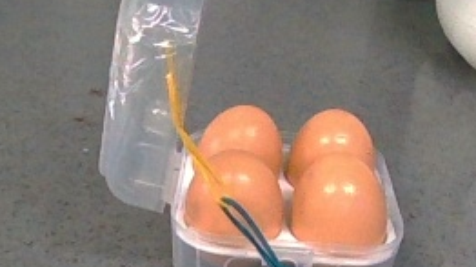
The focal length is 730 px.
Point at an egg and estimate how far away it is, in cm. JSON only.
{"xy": [335, 129], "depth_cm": 33.8}
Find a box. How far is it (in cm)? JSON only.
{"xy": [146, 166], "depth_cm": 29.5}
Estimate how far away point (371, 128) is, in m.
0.485
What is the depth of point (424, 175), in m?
0.434
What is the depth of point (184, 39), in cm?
26.6
